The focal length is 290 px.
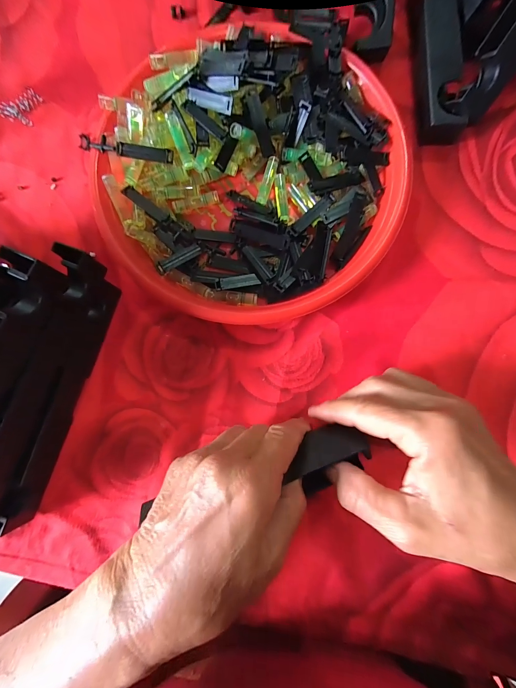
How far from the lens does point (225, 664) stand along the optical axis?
0.19 meters

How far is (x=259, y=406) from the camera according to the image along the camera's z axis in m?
0.24

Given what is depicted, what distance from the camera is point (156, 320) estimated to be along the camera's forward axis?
250 mm

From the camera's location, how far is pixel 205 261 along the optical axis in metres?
0.25

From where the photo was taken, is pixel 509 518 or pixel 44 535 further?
pixel 44 535

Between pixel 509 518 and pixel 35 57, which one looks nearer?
pixel 509 518

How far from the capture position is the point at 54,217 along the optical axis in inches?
10.21

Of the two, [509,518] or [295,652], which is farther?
[295,652]

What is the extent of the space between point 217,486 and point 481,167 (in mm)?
339

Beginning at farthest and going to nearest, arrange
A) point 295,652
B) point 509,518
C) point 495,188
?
point 495,188 > point 295,652 > point 509,518

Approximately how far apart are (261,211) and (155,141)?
102mm

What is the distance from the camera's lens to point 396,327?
24.1 cm

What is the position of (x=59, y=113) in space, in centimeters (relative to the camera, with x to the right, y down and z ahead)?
(-18.6, -21.7, 27.1)

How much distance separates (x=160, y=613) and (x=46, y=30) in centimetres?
48.4

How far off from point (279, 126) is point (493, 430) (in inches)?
12.09

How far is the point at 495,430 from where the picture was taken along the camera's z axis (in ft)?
0.76

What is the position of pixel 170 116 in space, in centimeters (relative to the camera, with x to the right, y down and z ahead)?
(-7.1, -18.2, 23.2)

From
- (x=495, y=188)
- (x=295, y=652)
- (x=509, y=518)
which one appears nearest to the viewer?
(x=509, y=518)

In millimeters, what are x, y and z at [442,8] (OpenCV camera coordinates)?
(157, -285, 245)

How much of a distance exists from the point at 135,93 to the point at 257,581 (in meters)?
0.36

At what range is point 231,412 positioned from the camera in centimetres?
23.9

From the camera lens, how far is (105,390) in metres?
0.24
